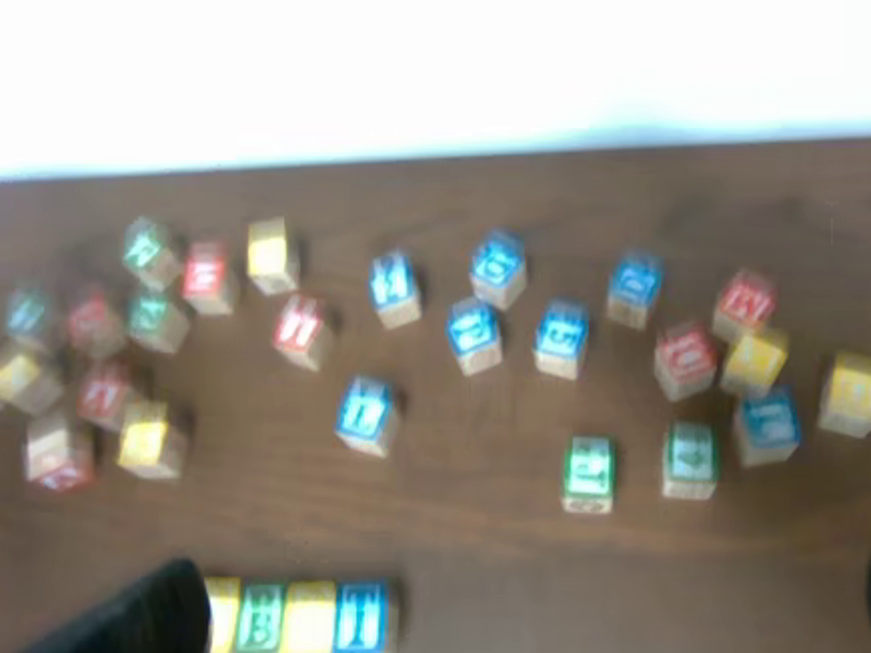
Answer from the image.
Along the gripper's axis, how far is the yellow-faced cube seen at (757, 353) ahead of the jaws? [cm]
About 31.7 cm, forward only.
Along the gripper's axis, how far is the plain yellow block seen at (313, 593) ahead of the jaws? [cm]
About 22.0 cm, forward only.
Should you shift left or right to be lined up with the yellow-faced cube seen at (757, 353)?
Right, judging by the image.
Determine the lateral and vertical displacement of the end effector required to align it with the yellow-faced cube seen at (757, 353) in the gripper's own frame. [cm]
The sideways and vertical offset from the gripper's axis to the yellow-faced cube seen at (757, 353) is 15.4 cm to the right and 10.3 cm down.
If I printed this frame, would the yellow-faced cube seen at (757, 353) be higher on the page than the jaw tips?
Yes.
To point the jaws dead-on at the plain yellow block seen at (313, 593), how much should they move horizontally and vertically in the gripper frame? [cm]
You'd move 12.4 cm to the left and 21.7 cm down.
